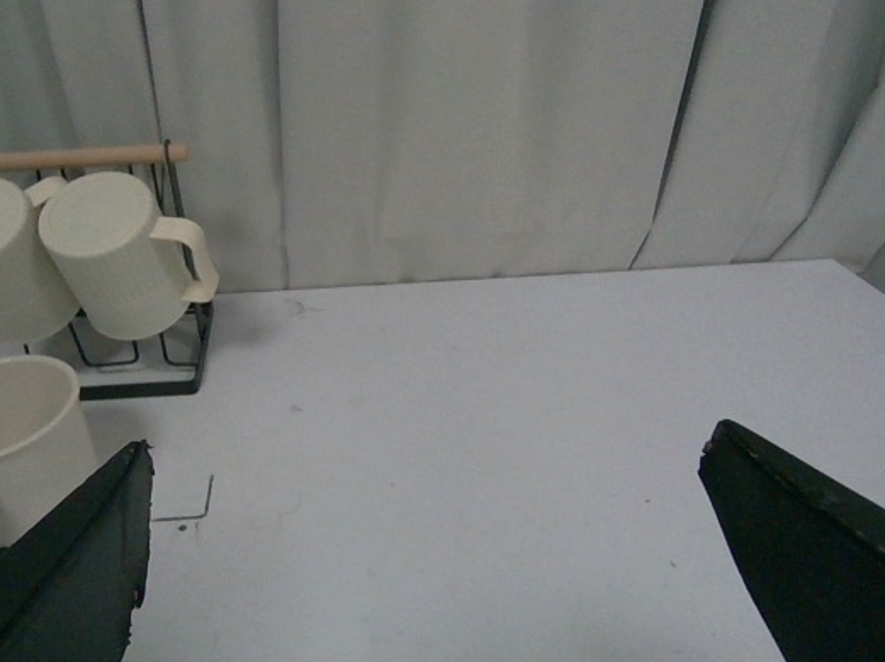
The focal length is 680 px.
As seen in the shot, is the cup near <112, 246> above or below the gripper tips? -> above
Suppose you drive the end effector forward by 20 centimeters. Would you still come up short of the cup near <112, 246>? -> yes
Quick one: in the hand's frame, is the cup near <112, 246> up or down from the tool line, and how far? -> down: 11.3 centimeters
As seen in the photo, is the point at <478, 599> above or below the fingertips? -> below
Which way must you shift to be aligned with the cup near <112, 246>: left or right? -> left
